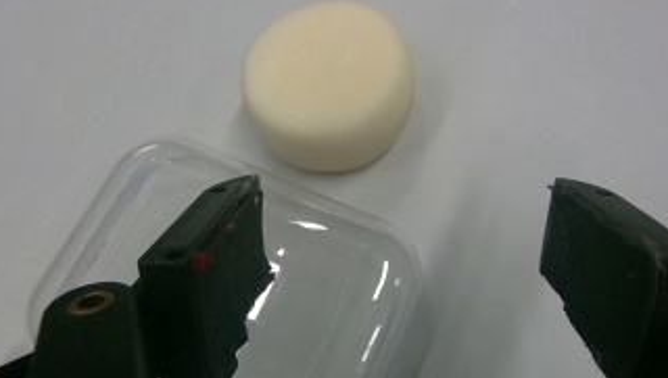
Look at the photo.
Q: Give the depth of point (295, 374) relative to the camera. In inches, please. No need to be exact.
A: 6 inches
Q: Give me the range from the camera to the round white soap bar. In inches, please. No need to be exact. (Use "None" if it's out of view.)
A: 6 inches
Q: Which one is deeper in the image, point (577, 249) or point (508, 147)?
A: point (508, 147)
